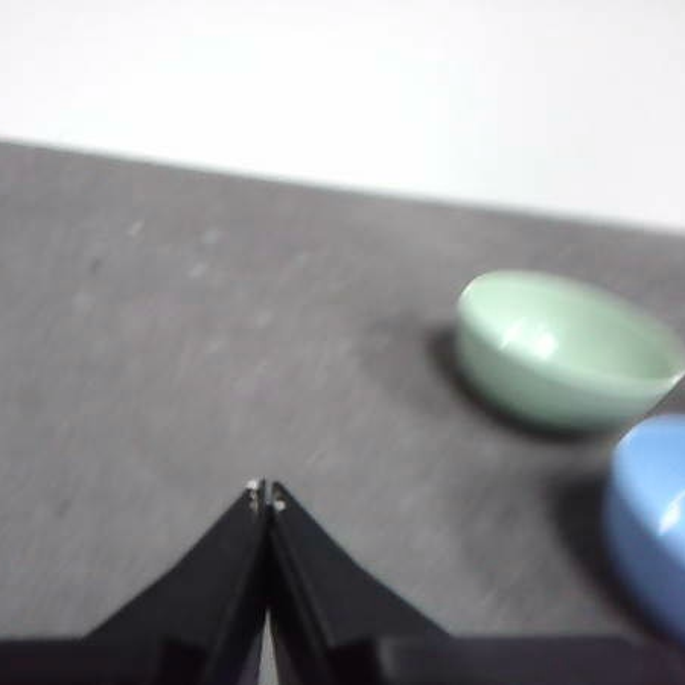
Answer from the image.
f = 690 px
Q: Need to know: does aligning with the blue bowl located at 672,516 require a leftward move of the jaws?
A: No.
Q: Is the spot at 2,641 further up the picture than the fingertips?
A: No.
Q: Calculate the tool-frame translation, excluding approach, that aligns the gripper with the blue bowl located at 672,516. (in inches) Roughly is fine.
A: 8 to the right and 5 down
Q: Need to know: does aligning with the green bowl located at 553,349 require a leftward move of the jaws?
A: No.
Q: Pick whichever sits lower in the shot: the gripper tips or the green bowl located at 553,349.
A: The gripper tips.
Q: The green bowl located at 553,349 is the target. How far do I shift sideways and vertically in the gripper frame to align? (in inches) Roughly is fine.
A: 8 to the right and 4 down
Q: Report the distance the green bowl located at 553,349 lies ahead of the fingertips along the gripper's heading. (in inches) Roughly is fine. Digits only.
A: 14
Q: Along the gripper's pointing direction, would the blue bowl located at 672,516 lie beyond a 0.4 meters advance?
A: No.
